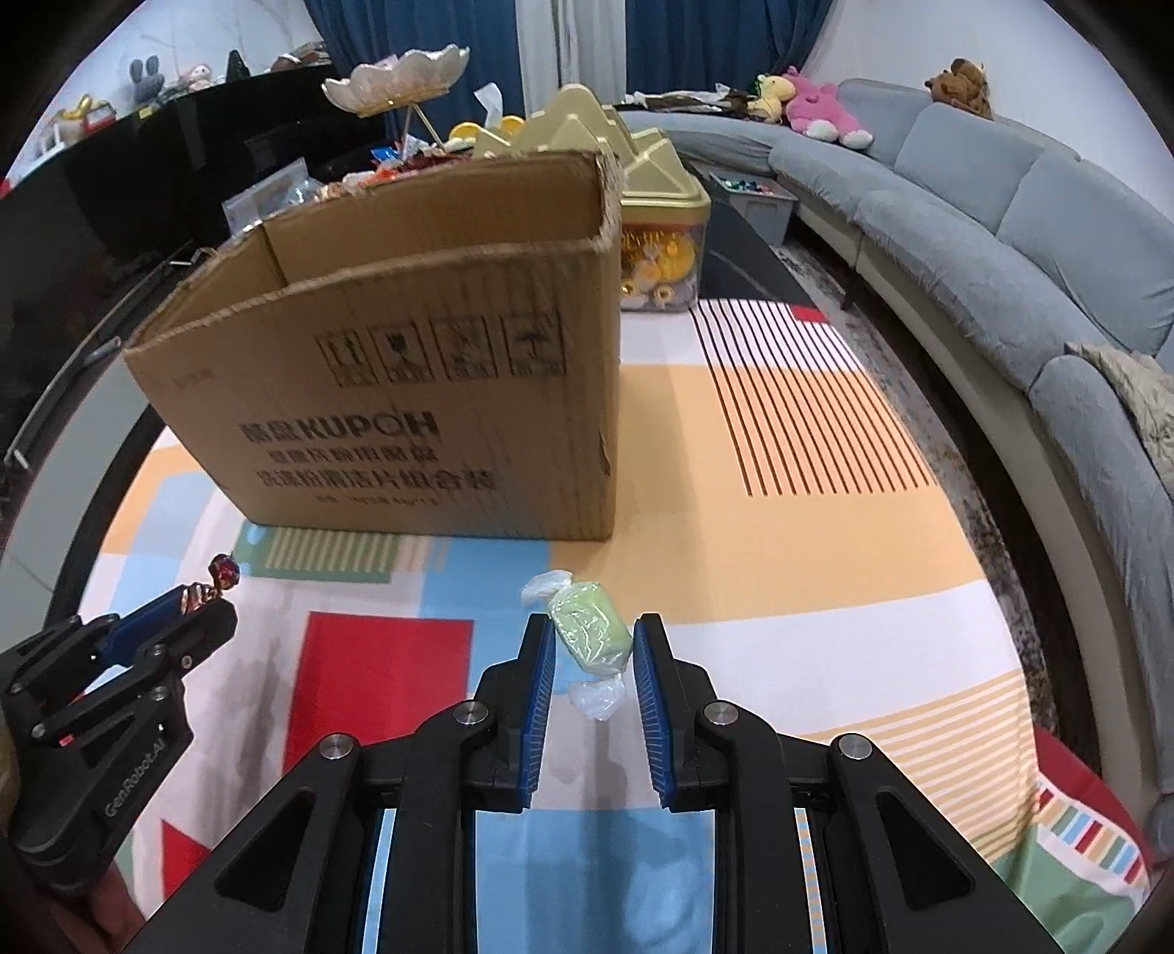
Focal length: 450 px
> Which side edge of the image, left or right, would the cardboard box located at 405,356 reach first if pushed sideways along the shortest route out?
left
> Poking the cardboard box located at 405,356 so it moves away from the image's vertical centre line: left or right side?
right
